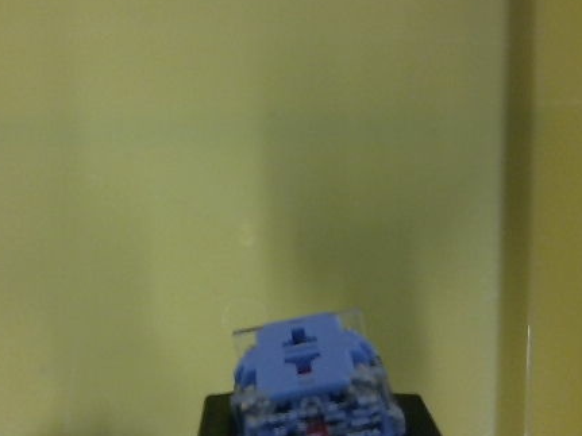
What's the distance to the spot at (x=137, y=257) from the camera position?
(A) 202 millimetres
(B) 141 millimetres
(A)
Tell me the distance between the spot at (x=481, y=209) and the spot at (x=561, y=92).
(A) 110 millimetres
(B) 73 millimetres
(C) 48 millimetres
(C)
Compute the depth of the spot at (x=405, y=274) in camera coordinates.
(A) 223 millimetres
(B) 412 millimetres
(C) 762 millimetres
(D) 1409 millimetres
(A)
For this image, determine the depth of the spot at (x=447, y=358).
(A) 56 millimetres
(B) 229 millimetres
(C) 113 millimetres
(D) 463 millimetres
(B)
